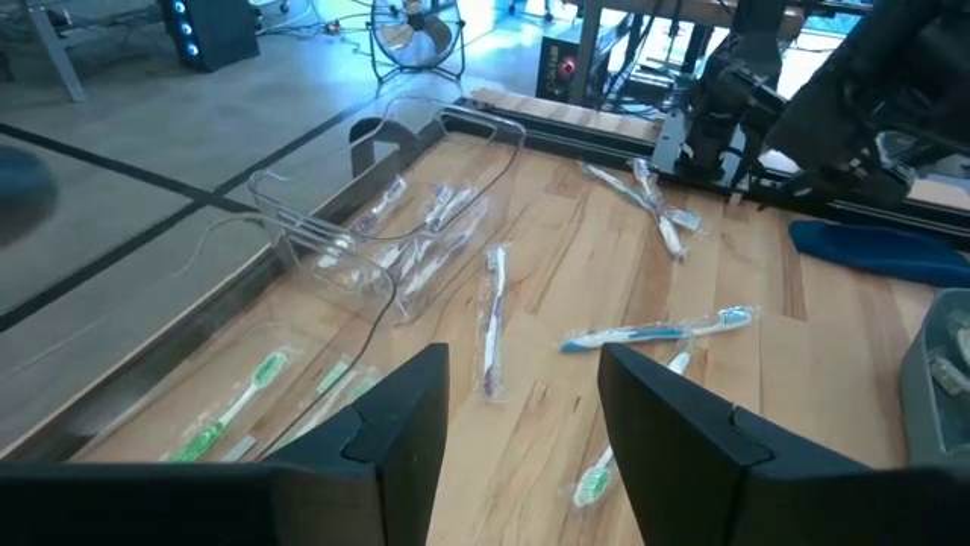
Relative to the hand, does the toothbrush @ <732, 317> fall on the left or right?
Right.
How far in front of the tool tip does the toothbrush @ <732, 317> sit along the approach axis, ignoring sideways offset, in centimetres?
33.4 centimetres.
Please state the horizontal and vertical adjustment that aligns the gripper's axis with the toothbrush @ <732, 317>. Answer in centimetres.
Right: 22.4 centimetres, down: 14.2 centimetres.
